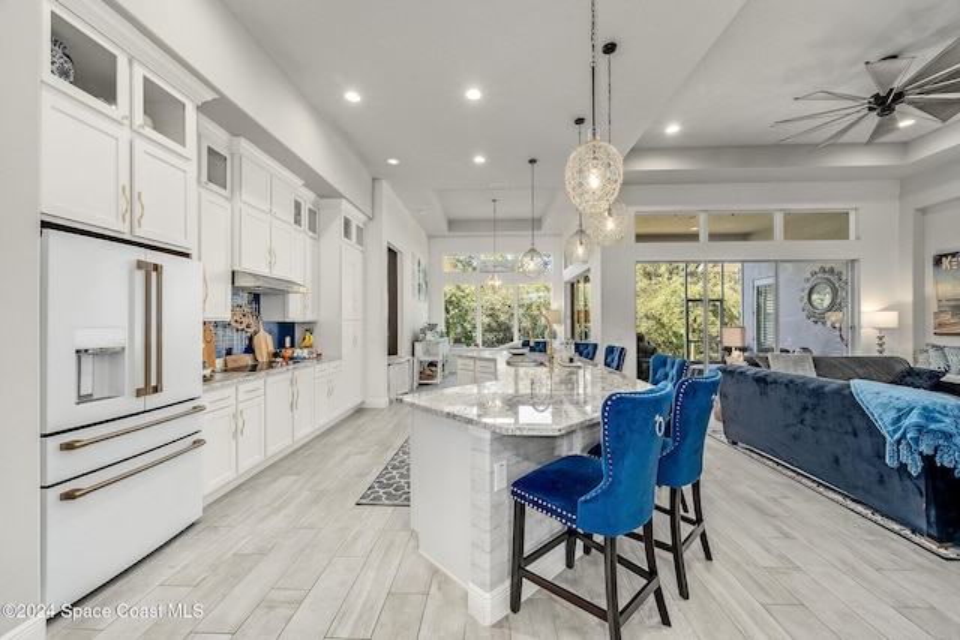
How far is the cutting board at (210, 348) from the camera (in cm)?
340.9
